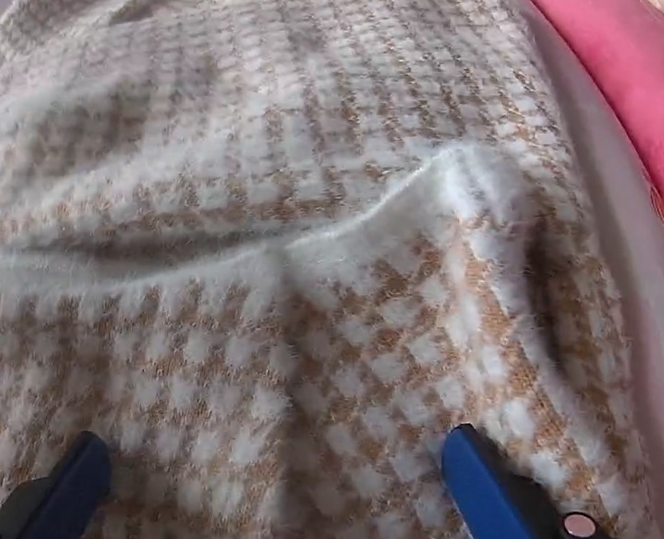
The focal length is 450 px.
estimated depth of the surface at (650,299)	135 mm
distance camera to the surface at (40,418)	98 mm
farthest of the surface at (30,235) and the surface at (533,74)	the surface at (533,74)
the surface at (525,339) depth value	99 mm
depth at the surface at (553,208)	128 mm
real distance the surface at (650,299) to the surface at (553,208)	56 mm
